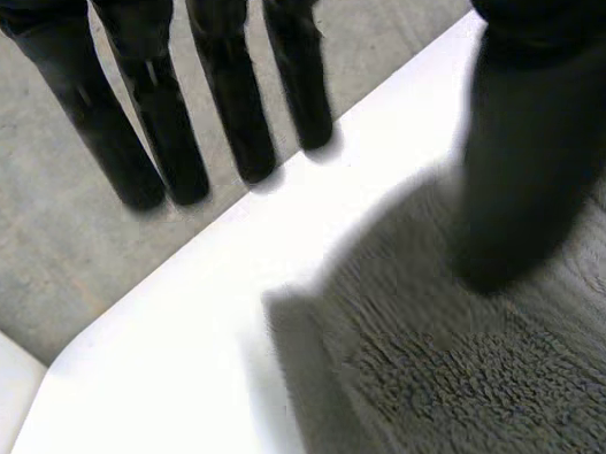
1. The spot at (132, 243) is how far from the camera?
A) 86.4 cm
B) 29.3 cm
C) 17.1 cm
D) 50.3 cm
D)
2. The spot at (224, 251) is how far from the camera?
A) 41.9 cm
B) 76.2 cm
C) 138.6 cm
A)
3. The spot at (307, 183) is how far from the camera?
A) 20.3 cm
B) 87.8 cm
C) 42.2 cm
C)
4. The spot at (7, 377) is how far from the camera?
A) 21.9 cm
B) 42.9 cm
B)
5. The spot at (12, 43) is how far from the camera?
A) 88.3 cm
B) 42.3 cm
B)
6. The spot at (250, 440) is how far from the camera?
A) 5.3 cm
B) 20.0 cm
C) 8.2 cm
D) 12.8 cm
B)
